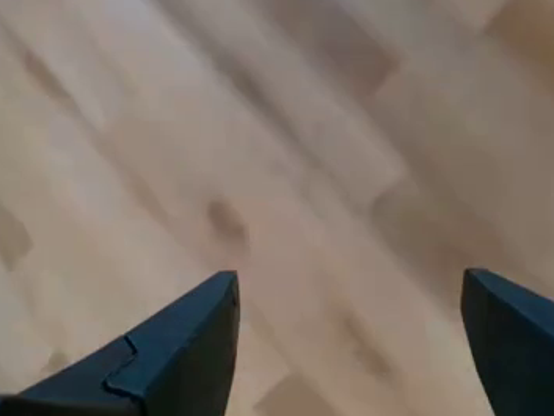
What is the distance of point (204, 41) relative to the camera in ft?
1.121

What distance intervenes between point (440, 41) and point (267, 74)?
10.9cm

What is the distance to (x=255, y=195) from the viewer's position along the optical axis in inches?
13.02

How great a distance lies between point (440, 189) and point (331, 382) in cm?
13.7

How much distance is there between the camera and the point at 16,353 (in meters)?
0.380

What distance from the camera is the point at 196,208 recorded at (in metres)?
0.342

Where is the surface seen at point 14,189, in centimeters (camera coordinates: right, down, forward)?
(-19.1, -1.4, 38.2)

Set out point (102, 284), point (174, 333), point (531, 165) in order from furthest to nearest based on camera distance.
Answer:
point (102, 284) → point (531, 165) → point (174, 333)

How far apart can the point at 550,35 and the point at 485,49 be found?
36mm

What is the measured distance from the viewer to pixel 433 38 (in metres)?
0.300

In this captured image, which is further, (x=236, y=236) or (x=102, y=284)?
(x=102, y=284)

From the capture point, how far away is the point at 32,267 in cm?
37.7

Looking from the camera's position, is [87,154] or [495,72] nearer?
[495,72]

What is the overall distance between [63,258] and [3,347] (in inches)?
3.28

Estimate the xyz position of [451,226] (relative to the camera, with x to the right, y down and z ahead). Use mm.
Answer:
(104, 11, 298)

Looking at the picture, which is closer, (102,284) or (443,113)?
(443,113)

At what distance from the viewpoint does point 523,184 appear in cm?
28.7

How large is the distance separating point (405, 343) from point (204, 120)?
19.2 cm

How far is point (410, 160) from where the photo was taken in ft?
0.997

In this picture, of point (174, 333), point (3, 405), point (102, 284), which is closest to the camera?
point (3, 405)

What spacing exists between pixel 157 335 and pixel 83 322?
0.320 m

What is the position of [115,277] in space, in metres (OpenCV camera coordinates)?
(-0.111, 0.048, 0.359)

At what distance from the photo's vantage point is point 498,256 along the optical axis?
11.45 inches
